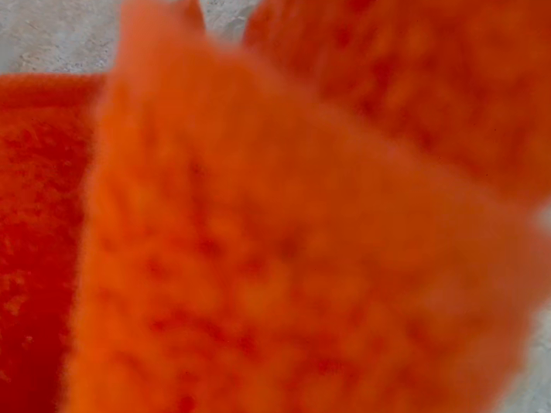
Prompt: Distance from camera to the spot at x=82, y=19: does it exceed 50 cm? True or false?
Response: false

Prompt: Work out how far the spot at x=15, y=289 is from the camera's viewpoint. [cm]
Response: 6.8 cm

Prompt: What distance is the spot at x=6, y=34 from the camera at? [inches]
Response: 12.0 in

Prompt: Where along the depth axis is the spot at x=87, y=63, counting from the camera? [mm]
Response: 303 mm

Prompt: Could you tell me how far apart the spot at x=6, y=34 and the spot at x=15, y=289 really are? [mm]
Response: 289 mm

